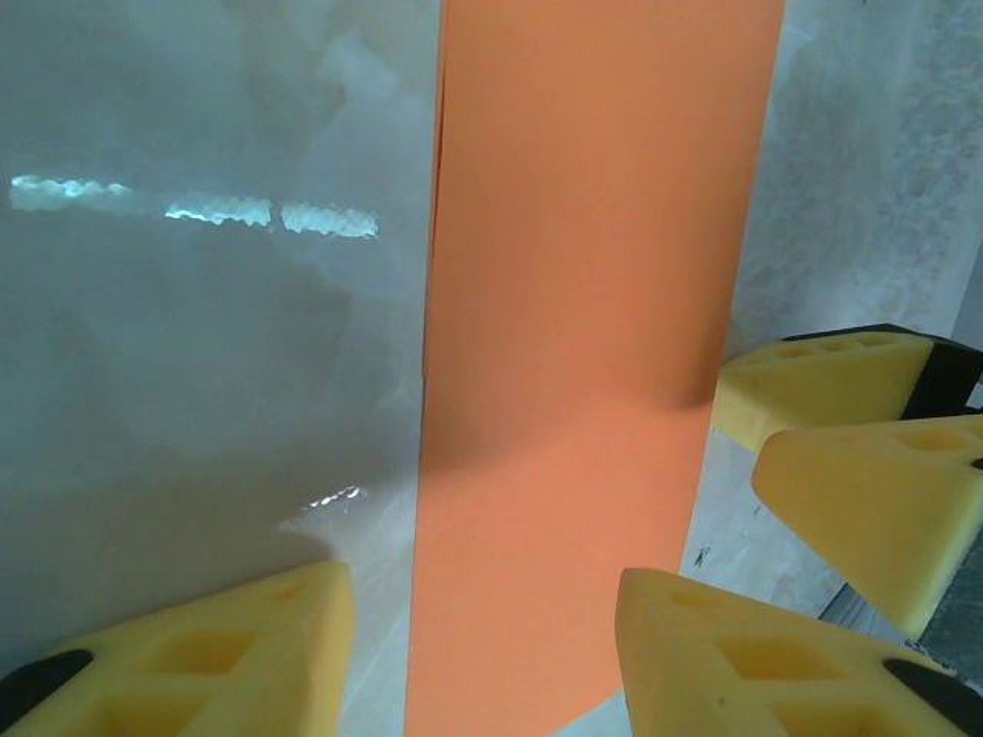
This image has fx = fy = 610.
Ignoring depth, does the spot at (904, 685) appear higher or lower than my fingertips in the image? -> lower
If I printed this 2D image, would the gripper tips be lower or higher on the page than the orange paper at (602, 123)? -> lower
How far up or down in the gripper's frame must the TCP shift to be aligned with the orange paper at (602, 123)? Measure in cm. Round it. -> 6 centimeters up
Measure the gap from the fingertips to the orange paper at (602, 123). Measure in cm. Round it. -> approx. 8 centimeters
